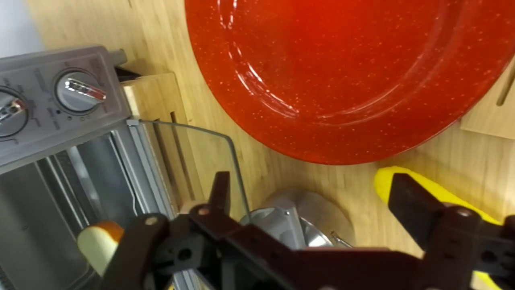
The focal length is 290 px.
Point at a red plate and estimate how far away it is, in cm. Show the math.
Pixel: (342, 77)
Opposite edges: (207, 82), (493, 82)
Size in pixels = 493 - 207 = 286 px
Actual size ≈ 23.9 cm
Distance from the camera = focal length · actual size / size in pixels = 290 · 23.9 / 286 = 24.2 cm
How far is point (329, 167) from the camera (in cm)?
30.3
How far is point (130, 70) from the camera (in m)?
0.404
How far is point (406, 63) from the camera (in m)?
0.228
